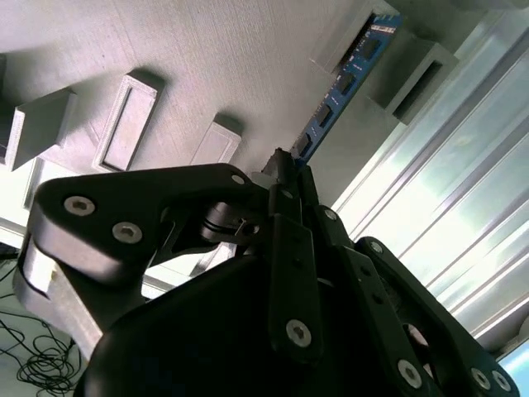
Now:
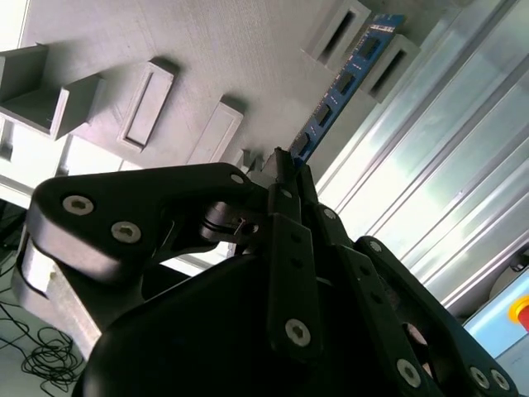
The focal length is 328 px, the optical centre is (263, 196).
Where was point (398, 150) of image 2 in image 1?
[422, 174]
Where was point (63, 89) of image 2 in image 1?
[17, 108]
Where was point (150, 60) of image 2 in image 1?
[129, 73]
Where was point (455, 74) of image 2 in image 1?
[493, 87]
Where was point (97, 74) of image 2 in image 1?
[67, 88]
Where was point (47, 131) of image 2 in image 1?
[3, 160]
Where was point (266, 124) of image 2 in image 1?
[268, 146]
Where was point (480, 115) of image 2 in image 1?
[519, 134]
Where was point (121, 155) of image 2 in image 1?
hidden
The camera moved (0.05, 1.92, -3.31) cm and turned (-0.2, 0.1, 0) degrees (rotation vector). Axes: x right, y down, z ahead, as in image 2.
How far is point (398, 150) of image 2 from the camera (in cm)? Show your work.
Match in image 1: (422, 174)
Lens distortion: small
Without the rotation = (422, 174) rotated by (0.2, -0.1, 0) degrees = (421, 173)
Parallax in x = 421 − 398 = 23 px
Pixels from centre = 421 − 263 = 158 px
Depth = (focal length × move right − pixels from centre × move ahead) ÷ parallax = (328 × 0.05 − 158 × (-3.31)) ÷ 23 = (16.4 − (-522.98)) ÷ 23 = 539.38 ÷ 23 = 23.5 cm
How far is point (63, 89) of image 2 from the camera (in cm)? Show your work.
Match in image 1: (17, 108)
Lens distortion: small
Without the rotation = (17, 108) rotated by (0.2, -0.1, 0) degrees = (16, 107)
Parallax in x = 16 − 63 = -47 px
Pixels from centre = 16 − 263 = -247 px
Depth = (focal length × move right − pixels from centre × move ahead) ÷ parallax = (328 × 0.05 − (-247) × (-3.31)) ÷ (-47) = (16.4 − 817.57) ÷ (-47) = -801.17 ÷ (-47) = 17.0 cm
